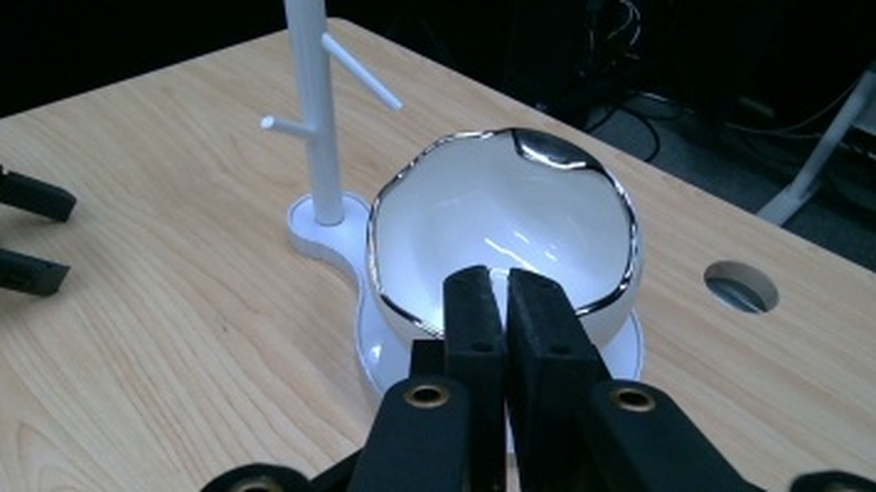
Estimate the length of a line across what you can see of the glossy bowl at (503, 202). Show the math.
Real span ≈ 12.8 cm
Edges: (370, 232), (641, 239)
Apparent span = √((641 − 370)² + (239 − 232)²) = 271 px
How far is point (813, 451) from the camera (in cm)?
28.5
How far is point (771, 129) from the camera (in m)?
1.70
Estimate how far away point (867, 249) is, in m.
1.40
